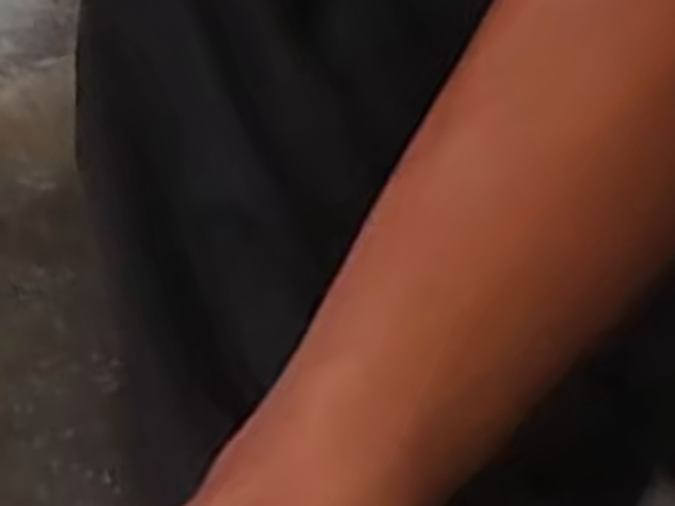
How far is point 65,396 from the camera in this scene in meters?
0.50

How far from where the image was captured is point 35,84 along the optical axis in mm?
590

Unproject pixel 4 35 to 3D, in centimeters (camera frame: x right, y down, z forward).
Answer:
(-16.8, -11.0, 60.3)

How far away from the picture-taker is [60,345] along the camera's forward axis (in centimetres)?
51.3

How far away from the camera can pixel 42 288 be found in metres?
0.53

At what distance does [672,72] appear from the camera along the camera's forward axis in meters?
0.32

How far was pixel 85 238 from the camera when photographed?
1.783 feet

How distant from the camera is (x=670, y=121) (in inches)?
12.55

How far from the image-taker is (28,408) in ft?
1.62

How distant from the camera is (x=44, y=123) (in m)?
0.58
